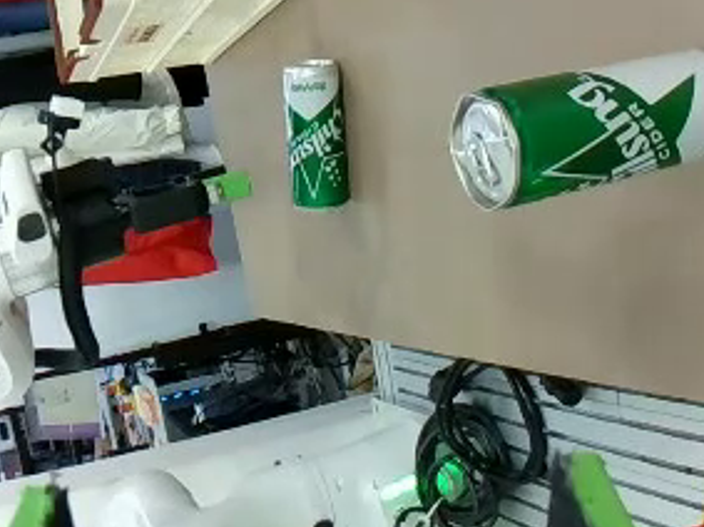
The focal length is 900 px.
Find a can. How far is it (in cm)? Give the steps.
Pixel: (568, 132)
Edges: (582, 72), (609, 183)
Size in the image = sqrt((609 - 582)^2 + (183 - 72)^2) = 114 px
Actual size ≈ 4.9 cm
Distance from the camera = focal length * actual size / size in the image = 900 * 4.9 / 114 = 38.7 cm
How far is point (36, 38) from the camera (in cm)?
209.9
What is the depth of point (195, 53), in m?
1.098
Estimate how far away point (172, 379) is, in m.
3.593
